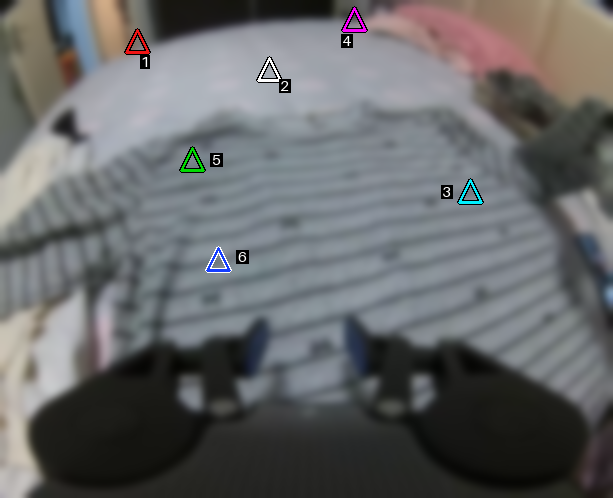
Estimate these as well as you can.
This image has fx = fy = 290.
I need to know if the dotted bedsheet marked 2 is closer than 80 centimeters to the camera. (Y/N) Y
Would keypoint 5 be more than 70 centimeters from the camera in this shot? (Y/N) N
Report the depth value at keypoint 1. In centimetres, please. ~137.5 centimeters
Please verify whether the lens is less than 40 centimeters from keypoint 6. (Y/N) Y
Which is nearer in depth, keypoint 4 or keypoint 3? keypoint 3
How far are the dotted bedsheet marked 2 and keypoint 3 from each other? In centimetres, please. ~51.8 centimeters
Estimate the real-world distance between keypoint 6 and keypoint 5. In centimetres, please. ~15.9 centimeters
